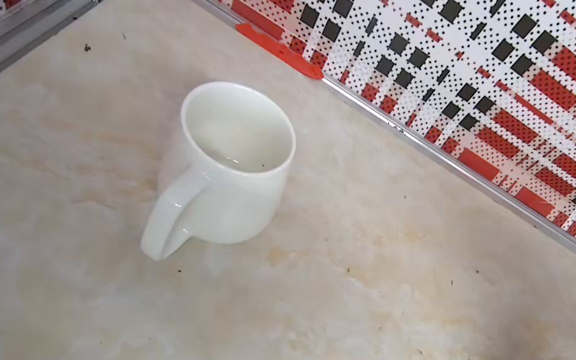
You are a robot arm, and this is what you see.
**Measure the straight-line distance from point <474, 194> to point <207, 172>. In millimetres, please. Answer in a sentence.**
The distance separating point <474, 194> and point <207, 172> is roughly 382 mm.

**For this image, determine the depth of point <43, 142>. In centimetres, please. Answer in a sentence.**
Relative to the camera, point <43, 142> sits at a depth of 35.0 cm.

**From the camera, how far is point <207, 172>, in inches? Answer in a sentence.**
The distance between the lens and point <207, 172> is 11.1 in.

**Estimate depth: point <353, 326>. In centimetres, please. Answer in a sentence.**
The depth of point <353, 326> is 34.0 cm.

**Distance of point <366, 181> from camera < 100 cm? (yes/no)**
yes

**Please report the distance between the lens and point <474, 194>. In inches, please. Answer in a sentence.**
Measured from the camera, point <474, 194> is 20.1 in away.

